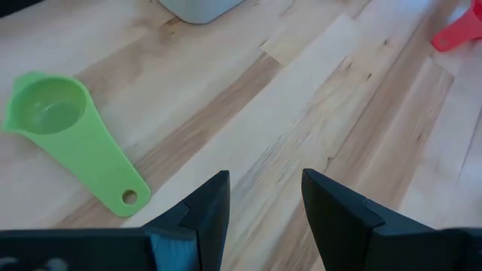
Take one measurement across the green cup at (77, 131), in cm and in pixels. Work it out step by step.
True span ≈ 13.1 cm
Opposite edges: (14, 84), (147, 185)
Span in pixels = √((147 − 14)² + (185 − 84)²) = 167 px
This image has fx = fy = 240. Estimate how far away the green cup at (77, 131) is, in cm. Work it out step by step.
Distance = focal length × true span ÷ span in pixels = 240 × 13.1 ÷ 167 = 18.8 cm
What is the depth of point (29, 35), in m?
0.247
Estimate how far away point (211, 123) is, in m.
0.264
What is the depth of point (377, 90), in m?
0.349
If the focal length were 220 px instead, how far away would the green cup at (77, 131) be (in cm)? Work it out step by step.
Distance = focal length × true span ÷ span in pixels = 220 × 13.1 ÷ 167 = 17.3 cm
